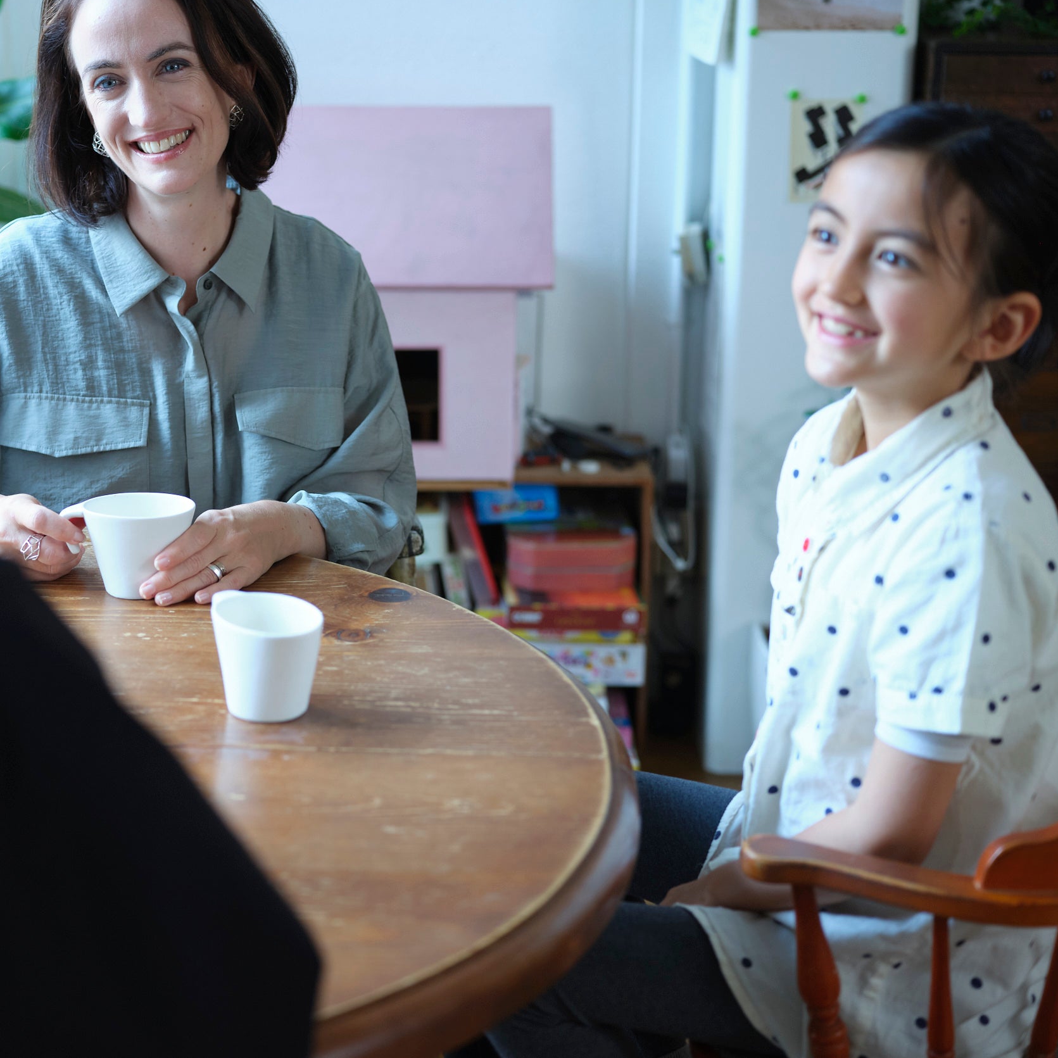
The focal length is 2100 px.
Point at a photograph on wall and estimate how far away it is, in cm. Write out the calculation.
Position in the image: (818, 139)
Opposite edges: (790, 199), (839, 99)
Size in the image = √((839 - 790)² + (199 - 99)²) = 111 px
Real size ≈ 14.4 cm
Depth = focal length × real size / size in the image = 2100 × 14.4 / 111 = 272.4 cm
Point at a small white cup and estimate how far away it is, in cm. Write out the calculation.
Position in the image: (132, 534)
Opposite edges: (97, 563), (182, 495)
Size in the image = √((182 - 97)² + (563 - 495)²) = 109 px
Real size ≈ 9.5 cm
Depth = focal length × real size / size in the image = 2100 × 9.5 / 109 = 183.0 cm
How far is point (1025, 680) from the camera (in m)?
1.665
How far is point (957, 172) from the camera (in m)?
1.703
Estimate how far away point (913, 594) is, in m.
1.683
